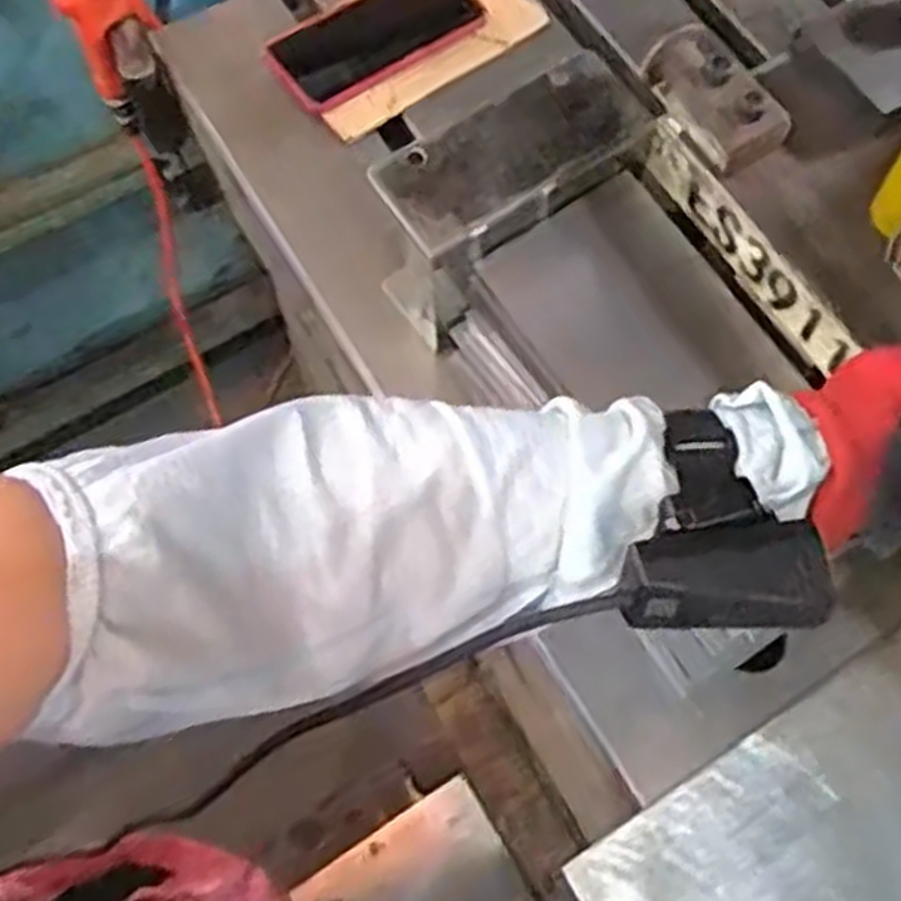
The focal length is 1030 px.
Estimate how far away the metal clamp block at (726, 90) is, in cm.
60.1
